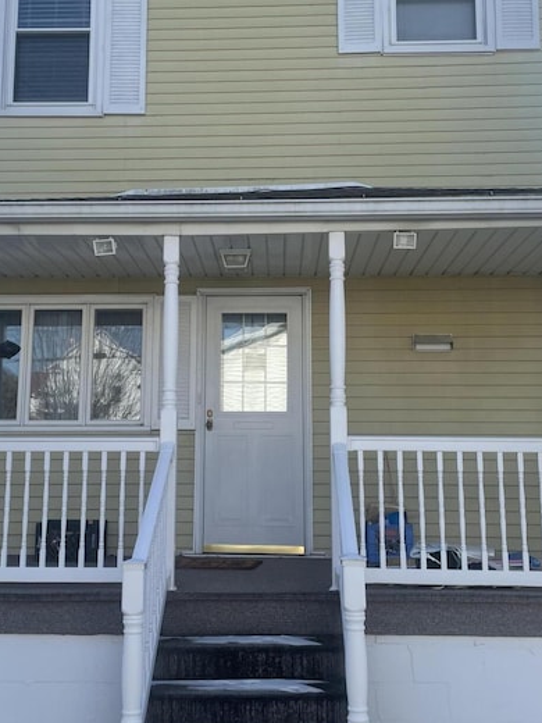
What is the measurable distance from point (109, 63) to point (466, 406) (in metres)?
4.01

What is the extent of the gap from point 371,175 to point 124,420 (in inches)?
109

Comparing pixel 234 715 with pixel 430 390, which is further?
pixel 430 390

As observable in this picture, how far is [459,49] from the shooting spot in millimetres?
7050

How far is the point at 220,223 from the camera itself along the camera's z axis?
5523mm

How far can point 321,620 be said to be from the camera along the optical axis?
16.7 feet

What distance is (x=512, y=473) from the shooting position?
6.78 metres

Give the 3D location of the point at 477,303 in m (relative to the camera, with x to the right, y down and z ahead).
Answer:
(1.62, -0.46, 6.91)

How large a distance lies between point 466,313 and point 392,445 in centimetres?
206

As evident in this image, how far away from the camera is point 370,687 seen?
16.3 ft

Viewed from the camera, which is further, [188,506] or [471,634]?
[188,506]

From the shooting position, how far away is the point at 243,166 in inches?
274

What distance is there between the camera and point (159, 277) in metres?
6.95

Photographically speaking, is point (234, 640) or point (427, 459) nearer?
point (234, 640)

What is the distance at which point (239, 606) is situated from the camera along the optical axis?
16.7 ft

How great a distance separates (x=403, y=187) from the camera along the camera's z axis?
6893mm

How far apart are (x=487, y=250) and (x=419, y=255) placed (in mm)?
472

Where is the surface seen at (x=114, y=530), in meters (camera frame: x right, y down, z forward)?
(-1.21, 1.30, 6.75)

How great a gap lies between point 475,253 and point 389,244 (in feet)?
2.34

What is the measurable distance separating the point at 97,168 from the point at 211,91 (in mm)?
1131

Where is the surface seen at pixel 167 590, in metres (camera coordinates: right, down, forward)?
(-0.61, 1.35, 5.20)
